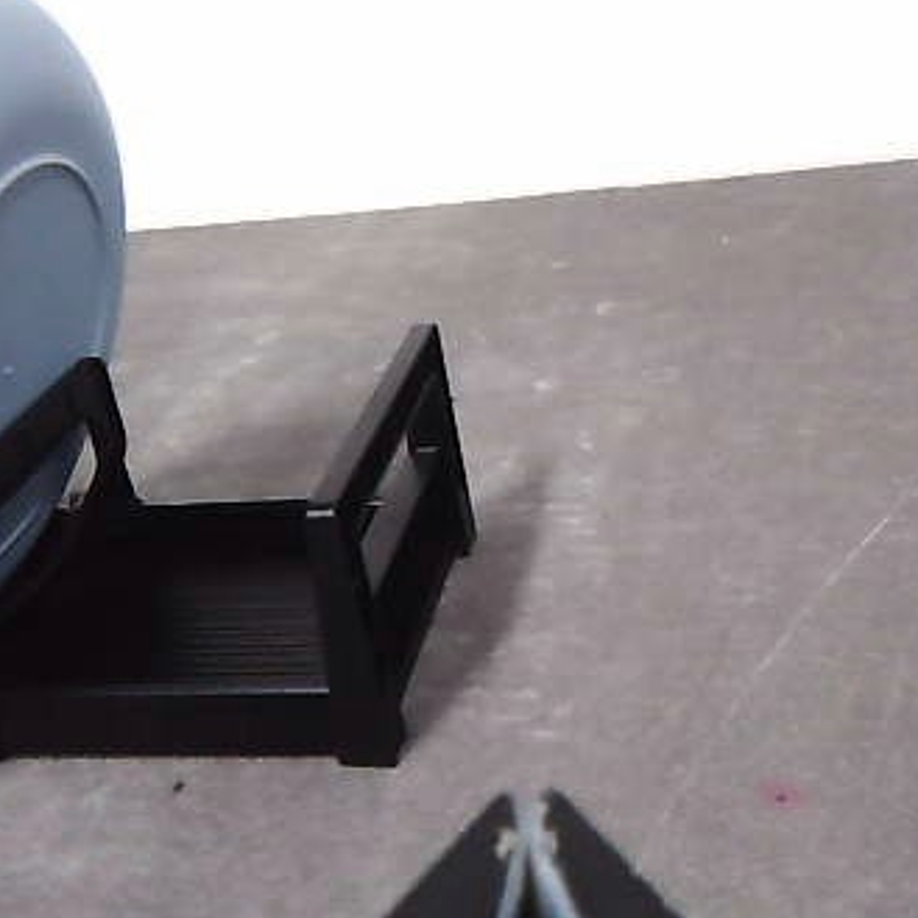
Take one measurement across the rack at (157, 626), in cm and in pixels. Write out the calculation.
Actual span ≈ 10.9 cm
Edges: (44, 392), (44, 754)
Span in pixels = 754 - 392 = 362 px
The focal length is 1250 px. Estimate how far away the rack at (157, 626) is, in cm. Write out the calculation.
Distance = focal length · actual span / span in pixels = 1250 · 10.9 / 362 = 37.6 cm
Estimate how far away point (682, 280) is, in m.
0.609
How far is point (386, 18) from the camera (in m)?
0.734
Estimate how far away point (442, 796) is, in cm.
32.3
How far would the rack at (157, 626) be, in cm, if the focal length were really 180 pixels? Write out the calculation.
Distance = focal length · actual span / span in pixels = 180 · 10.9 / 362 = 5.4 cm
